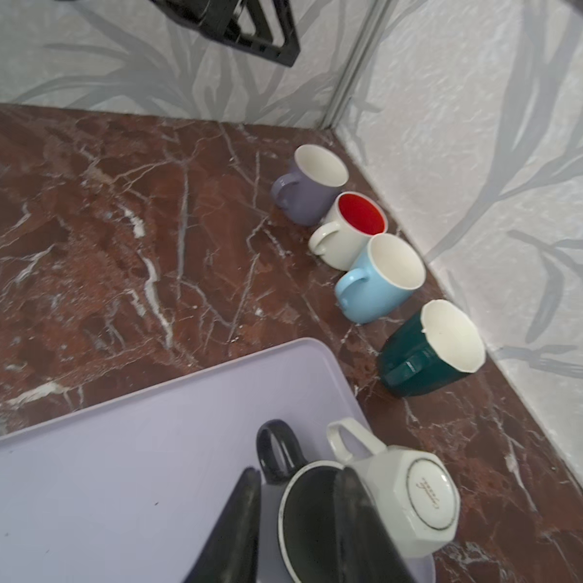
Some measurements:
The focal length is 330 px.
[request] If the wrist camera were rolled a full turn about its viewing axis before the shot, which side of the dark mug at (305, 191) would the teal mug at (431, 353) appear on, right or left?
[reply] right
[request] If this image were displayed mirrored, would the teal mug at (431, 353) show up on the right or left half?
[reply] left
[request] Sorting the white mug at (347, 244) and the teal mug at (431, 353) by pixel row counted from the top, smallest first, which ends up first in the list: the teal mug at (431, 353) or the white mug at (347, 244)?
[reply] the white mug
